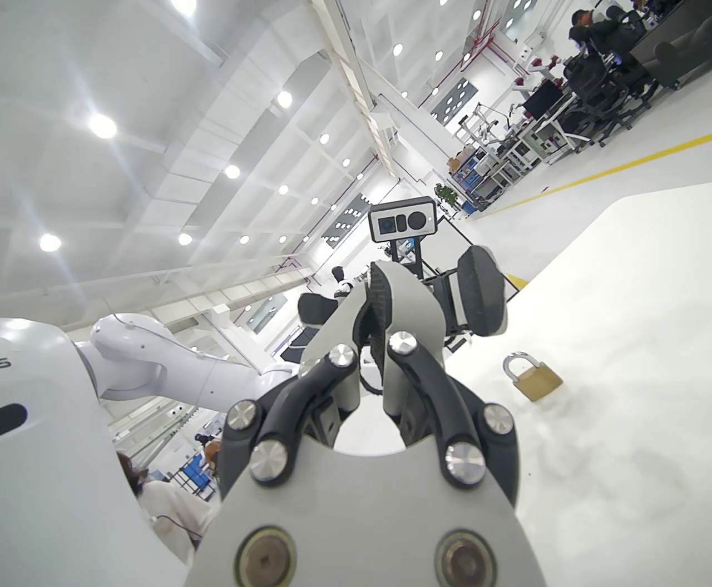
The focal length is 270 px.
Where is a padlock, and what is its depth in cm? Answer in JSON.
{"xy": [532, 377], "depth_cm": 29.3}
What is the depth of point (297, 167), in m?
5.460
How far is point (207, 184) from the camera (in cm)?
389.6
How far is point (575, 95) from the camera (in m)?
3.370
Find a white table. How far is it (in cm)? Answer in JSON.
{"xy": [640, 312], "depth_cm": 26.8}
